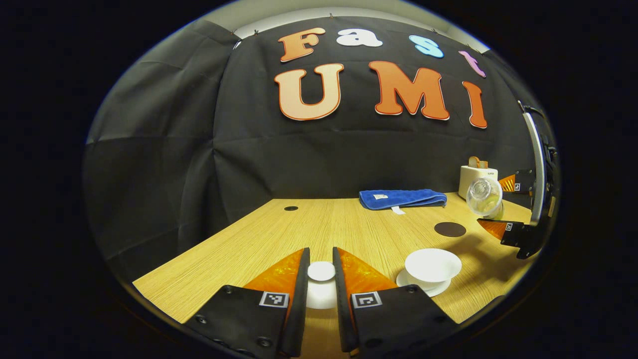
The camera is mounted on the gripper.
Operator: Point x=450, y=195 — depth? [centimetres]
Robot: About 55.5 cm.
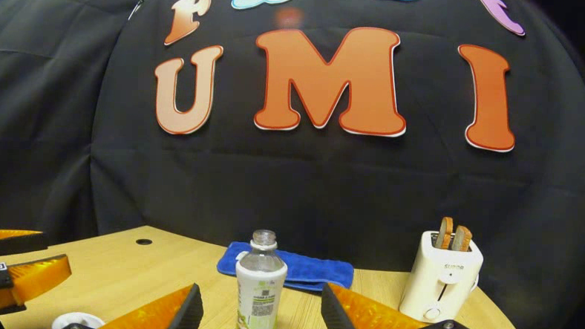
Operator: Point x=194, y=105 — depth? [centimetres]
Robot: About 64.6 cm.
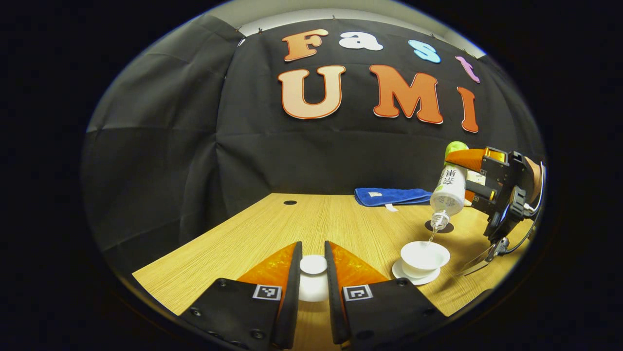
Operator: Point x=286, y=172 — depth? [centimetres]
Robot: About 71.1 cm.
